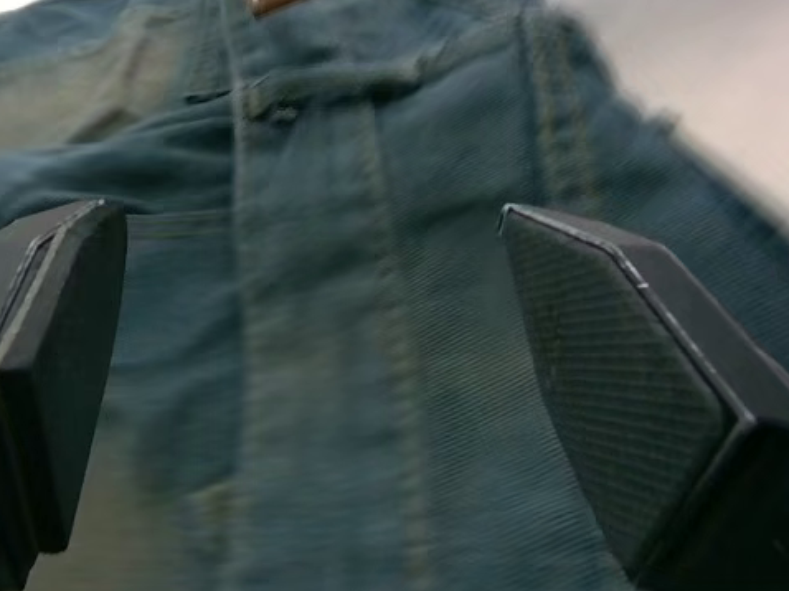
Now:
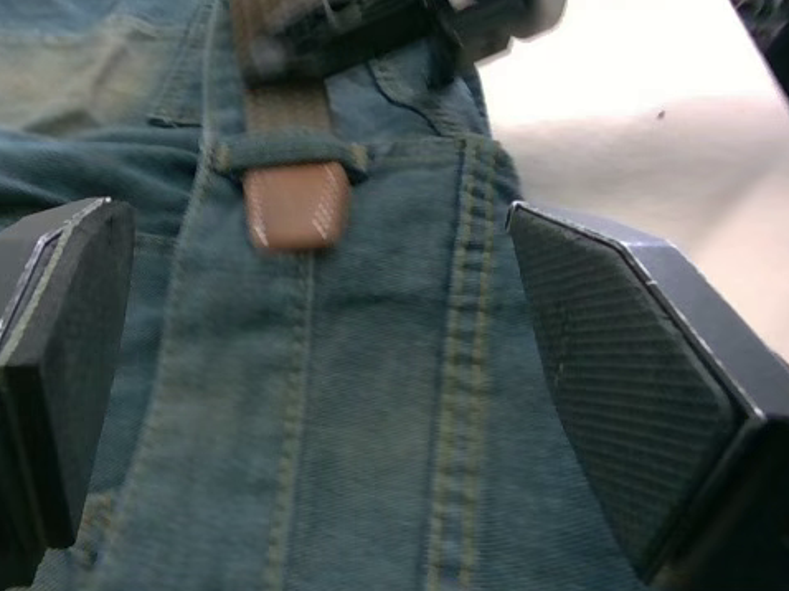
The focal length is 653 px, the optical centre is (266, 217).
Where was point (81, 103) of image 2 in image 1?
[116, 102]
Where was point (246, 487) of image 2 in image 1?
[367, 442]
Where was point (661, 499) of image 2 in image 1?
on the gripper
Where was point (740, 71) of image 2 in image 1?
out of view
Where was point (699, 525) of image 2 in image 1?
on the gripper
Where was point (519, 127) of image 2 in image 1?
out of view
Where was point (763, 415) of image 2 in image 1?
on the gripper
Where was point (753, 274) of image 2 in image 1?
out of view
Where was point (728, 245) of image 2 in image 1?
out of view
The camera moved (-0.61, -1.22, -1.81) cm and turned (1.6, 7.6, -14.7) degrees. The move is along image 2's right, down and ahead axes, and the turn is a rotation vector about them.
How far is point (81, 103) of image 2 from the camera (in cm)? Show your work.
Same point in image 1: (116, 102)
Lens distortion: small
Without the rotation = (116, 102) rotated by (-1.6, -7.6, 14.7) degrees = (57, 70)
Parallax in y = 70 - 103 = -33 px
Pixels from centre = 70 - 217 = -147 px
Depth = (focal length × move down - pixels from centre × move ahead) / parallax = (653 × (-1.22) - (-147) × (-1.81)) / (-33) = (-796.66 - 266.07) / (-33) = -1062.73 / (-33) = 32.2 cm
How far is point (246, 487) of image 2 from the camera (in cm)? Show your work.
Same point in image 1: (367, 442)
Lens distortion: small
Without the rotation = (367, 442) rotated by (-1.6, -7.6, 14.7) degrees = (218, 468)
Parallax in x = 218 - 246 = -28 px
Pixels from centre = 218 - 266 = -48 px
Depth = (focal length × move right - pixels from centre × move ahead) / parallax = (653 × (-0.61) - (-48) × (-1.81)) / (-28) = (-398.33 - 86.88) / (-28) = -485.21 / (-28) = 17.3 cm
